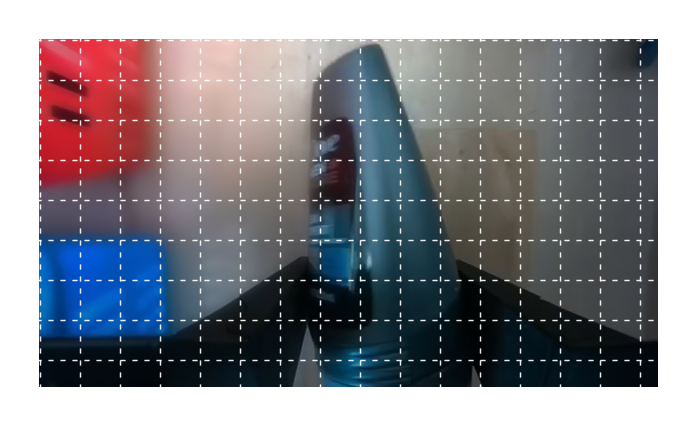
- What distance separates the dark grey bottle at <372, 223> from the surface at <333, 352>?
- 34 millimetres
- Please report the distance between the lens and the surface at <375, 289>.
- 76 millimetres
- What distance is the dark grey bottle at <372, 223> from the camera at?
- 76 millimetres
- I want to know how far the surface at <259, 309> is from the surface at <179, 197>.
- 63 millimetres
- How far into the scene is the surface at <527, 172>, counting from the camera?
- 107 millimetres
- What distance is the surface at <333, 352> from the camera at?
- 80 millimetres
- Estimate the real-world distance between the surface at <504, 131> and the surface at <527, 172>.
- 16 millimetres
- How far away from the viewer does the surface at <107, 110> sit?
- 86 millimetres
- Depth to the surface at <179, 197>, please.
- 110 millimetres
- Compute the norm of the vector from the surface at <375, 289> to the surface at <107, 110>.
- 86 millimetres
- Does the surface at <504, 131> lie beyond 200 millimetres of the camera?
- Nope
